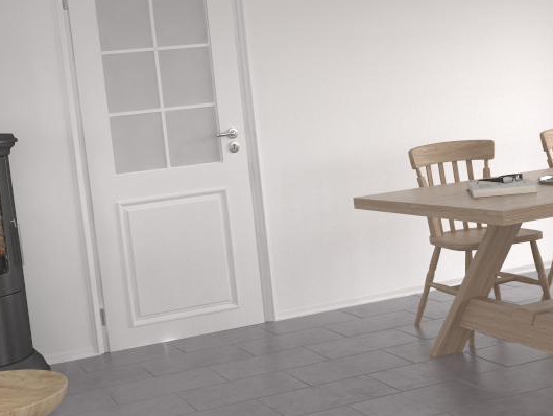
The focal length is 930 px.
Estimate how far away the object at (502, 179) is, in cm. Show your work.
Opposite edges: (476, 183), (522, 176)
Actual span ≈ 18.0 cm
Span in pixels = √((522 - 476)² + (183 - 176)²) = 47 px
Distance from the camera = focal length · actual span / span in pixels = 930 · 18.0 / 47 = 356.2 cm
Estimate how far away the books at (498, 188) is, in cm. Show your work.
Opposite edges: (468, 190), (538, 184)
Actual span ≈ 27.2 cm
Span in pixels = √((538 - 468)² + (190 - 184)²) = 70 px
Distance from the camera = focal length · actual span / span in pixels = 930 · 27.2 / 70 = 361.4 cm
